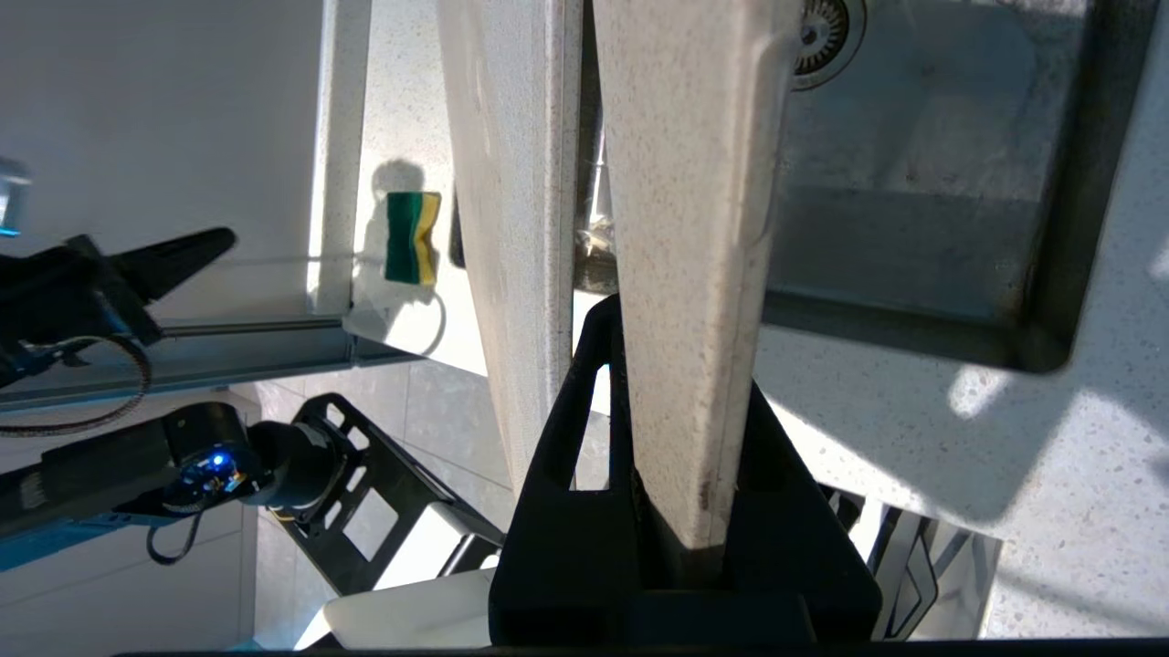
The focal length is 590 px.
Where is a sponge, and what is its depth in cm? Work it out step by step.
Position in the image: (412, 206)
Edges: (409, 283), (413, 192)
Apparent size = √((413 - 409)² + (283 - 192)²) = 91 px
Real size ≈ 9.6 cm
Distance = focal length · real size / apparent size = 590 · 9.6 / 91 = 62.2 cm
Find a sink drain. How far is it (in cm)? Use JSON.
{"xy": [846, 33], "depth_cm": 56.1}
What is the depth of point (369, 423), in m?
0.672
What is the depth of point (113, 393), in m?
0.569
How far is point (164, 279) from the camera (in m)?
0.436
